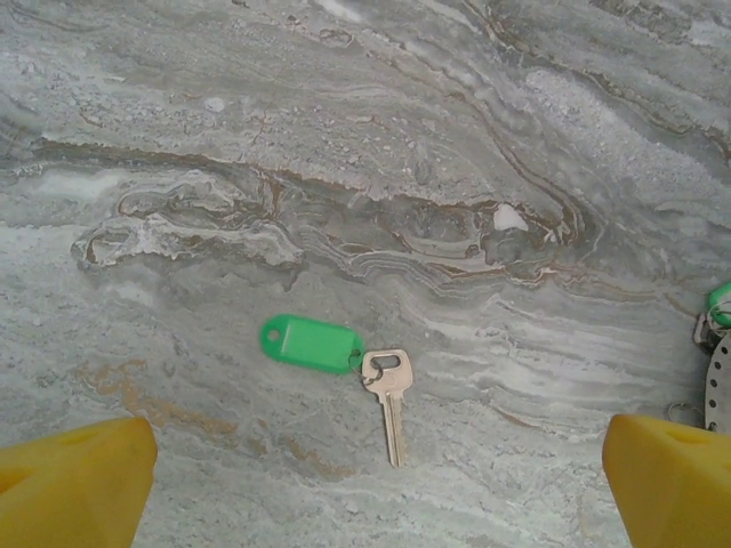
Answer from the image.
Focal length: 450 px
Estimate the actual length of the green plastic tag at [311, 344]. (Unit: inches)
2 inches
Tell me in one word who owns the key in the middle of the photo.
Unknown
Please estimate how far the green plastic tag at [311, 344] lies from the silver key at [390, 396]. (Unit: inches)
2 inches
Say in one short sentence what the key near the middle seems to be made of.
The key seems to be made of metal.
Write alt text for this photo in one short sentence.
A key with a green tag lies on a grey, swirl-patterned surface between two yellow gripper fingers.
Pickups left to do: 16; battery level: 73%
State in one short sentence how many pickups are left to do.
There are 16 pickups left to do.
